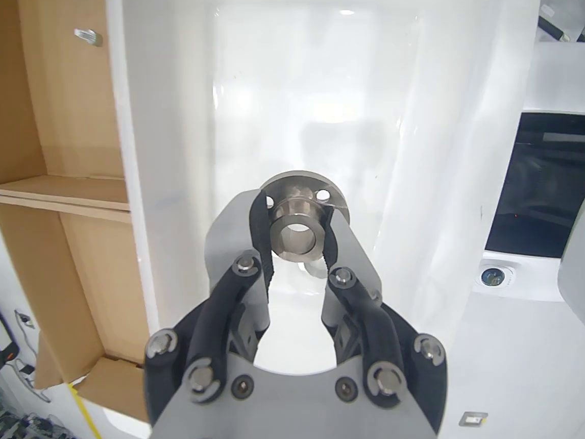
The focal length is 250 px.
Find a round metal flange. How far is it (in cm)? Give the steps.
Location: (300, 197)
Endpoints: (300, 171), (315, 260)
Apparent size = √((315 − 300)² + (260 − 171)²) = 90 px
True size ≈ 5.0 cm
Depth = focal length × true size ÷ apparent size = 250 × 5.0 ÷ 90 = 13.9 cm
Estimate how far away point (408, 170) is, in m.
0.210
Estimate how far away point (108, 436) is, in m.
1.960
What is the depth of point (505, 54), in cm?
16.9
